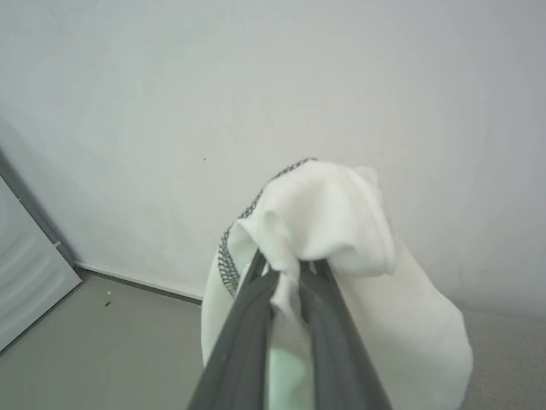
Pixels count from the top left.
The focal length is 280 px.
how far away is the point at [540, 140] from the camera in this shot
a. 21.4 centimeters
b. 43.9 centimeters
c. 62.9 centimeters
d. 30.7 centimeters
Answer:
d.
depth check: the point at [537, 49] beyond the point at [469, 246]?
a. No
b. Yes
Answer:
a.
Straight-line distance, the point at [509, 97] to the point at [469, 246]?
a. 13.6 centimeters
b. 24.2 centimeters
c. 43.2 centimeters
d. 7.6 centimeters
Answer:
b.
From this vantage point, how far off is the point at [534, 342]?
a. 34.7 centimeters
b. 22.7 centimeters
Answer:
a.
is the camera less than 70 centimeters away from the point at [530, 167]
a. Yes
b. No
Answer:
a.
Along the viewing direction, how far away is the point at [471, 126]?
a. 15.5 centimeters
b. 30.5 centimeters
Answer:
b.
